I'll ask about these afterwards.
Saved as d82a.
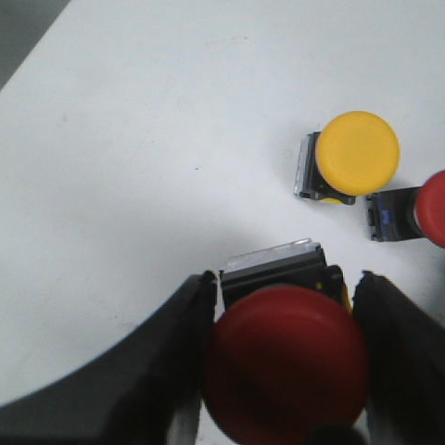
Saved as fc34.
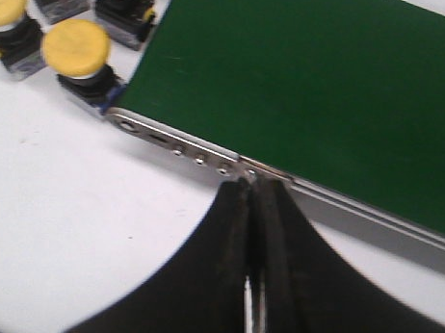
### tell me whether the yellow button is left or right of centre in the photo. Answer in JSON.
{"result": "left"}

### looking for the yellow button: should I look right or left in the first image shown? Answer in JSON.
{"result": "right"}

